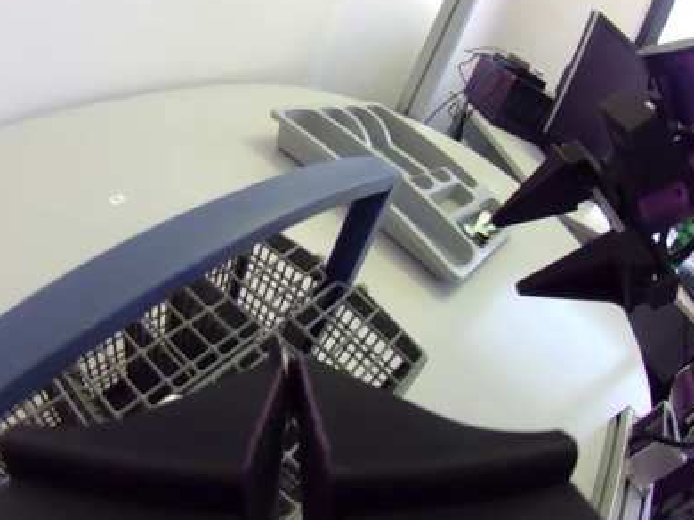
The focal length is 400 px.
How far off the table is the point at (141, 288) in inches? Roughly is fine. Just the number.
9
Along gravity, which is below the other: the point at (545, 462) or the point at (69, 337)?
point at (69, 337)
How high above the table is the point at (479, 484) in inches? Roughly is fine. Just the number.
10
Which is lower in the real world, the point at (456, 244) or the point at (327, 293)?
point at (456, 244)
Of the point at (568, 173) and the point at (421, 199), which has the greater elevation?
point at (568, 173)
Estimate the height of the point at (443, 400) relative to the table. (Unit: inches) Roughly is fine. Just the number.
0
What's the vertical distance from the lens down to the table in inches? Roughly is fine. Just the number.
11
